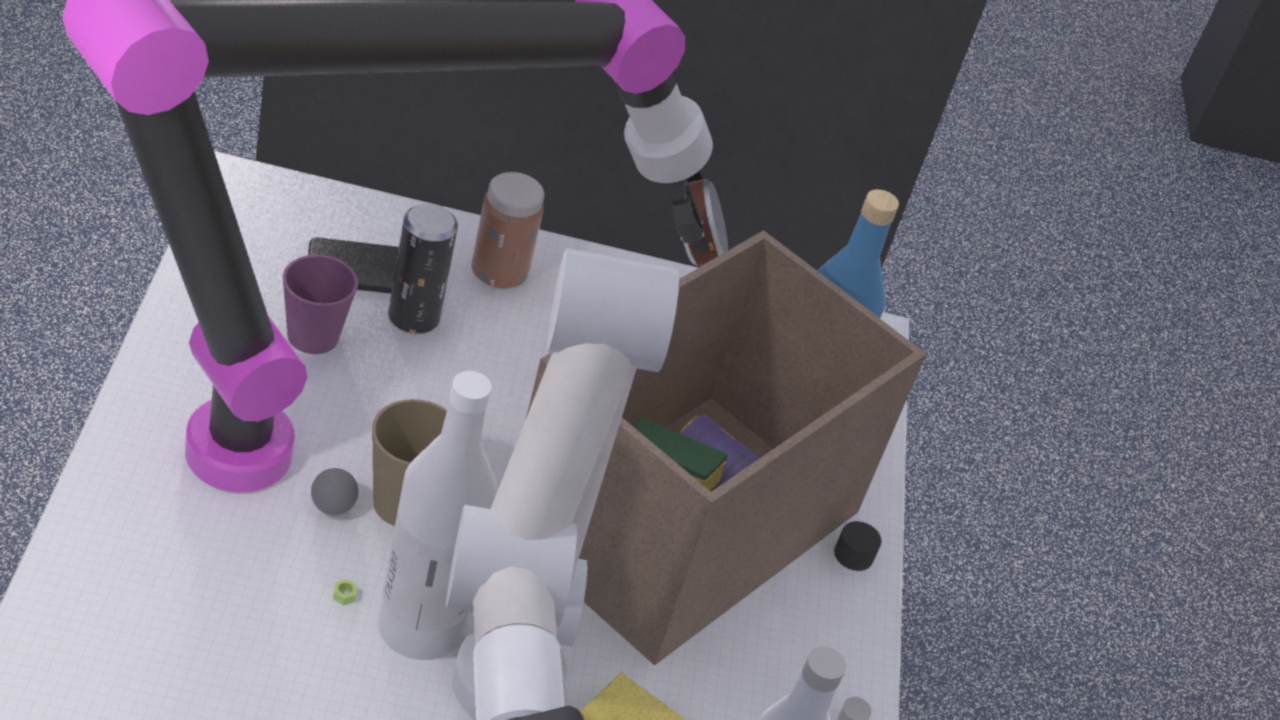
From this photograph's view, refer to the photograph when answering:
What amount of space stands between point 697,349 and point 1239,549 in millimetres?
1481

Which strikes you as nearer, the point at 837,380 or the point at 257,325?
the point at 257,325

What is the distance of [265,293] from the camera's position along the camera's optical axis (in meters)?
1.969

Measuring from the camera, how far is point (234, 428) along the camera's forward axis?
1745 millimetres

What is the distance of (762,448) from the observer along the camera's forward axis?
1955mm

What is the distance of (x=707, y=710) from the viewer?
1713mm

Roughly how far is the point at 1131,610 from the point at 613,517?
1.446m

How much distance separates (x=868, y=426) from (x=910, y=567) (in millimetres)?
1136

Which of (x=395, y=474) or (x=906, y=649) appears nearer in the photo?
(x=395, y=474)

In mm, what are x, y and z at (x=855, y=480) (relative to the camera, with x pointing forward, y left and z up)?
(1850, -203, -114)

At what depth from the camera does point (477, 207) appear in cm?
248.0

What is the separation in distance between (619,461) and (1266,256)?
7.562ft

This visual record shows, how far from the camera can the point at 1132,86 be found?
3.936 meters

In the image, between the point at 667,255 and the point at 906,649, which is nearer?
the point at 667,255

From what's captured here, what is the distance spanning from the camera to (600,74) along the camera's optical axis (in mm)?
2322

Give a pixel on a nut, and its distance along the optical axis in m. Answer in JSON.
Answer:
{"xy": [345, 597], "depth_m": 1.706}

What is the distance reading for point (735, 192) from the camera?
241.6 centimetres

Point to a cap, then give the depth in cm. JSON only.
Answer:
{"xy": [857, 546], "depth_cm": 185.2}

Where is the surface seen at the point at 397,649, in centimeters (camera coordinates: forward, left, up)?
(168.5, 20.8, -24.9)
